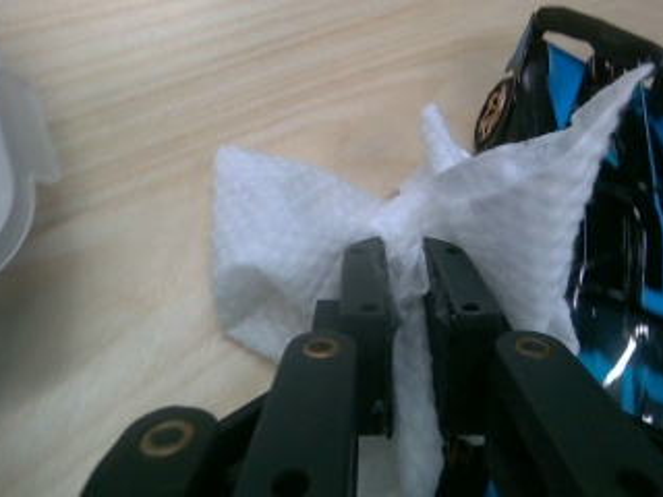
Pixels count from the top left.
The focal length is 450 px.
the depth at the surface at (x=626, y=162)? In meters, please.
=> 0.104 meters
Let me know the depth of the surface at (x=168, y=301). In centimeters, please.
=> 10.5 centimeters
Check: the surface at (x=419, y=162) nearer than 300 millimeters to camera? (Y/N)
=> Y
